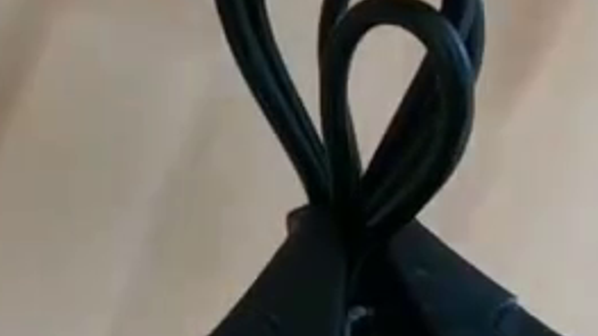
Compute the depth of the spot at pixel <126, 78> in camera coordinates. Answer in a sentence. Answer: The spot at pixel <126, 78> sits 18.1 centimeters from the camera.
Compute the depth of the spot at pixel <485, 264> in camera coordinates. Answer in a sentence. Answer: The spot at pixel <485, 264> sits 22.9 centimeters from the camera.
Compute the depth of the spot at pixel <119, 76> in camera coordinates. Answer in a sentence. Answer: The spot at pixel <119, 76> sits 18.0 centimeters from the camera.
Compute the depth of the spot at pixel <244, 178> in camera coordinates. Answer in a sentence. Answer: The spot at pixel <244, 178> sits 19.6 centimeters from the camera.
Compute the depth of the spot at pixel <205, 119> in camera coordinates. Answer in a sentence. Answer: The spot at pixel <205, 119> sits 19.0 centimeters from the camera.
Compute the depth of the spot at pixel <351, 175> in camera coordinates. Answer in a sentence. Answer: The spot at pixel <351, 175> sits 10.0 centimeters from the camera.
